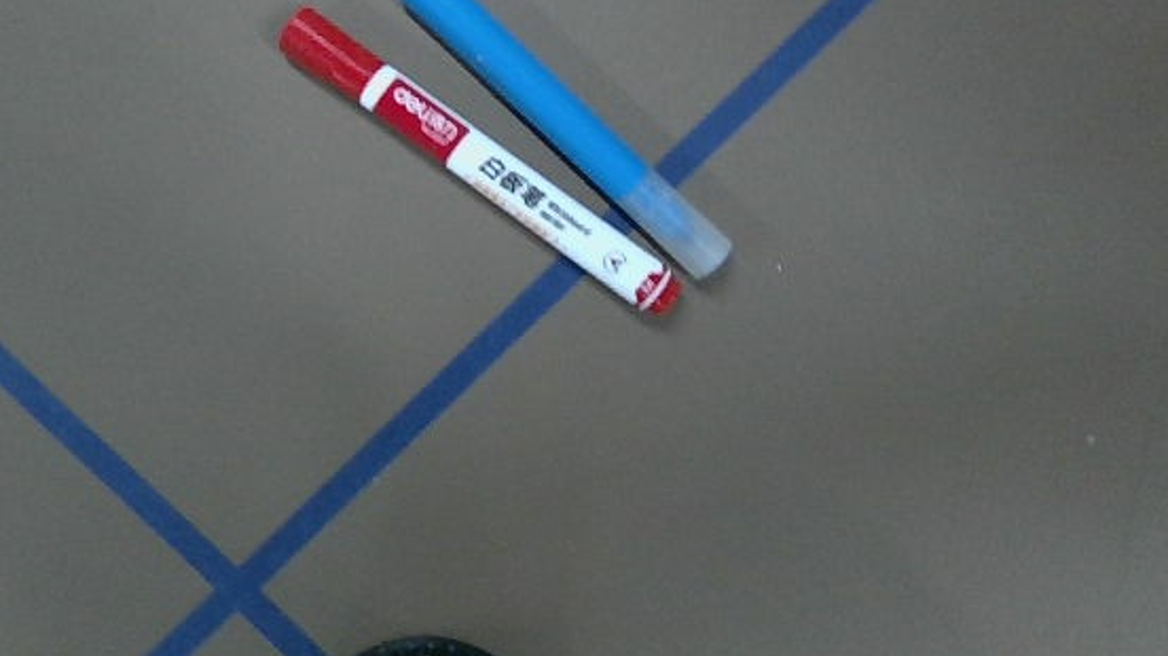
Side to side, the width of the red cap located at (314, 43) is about 15 mm.
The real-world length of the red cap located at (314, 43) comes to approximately 29 mm.
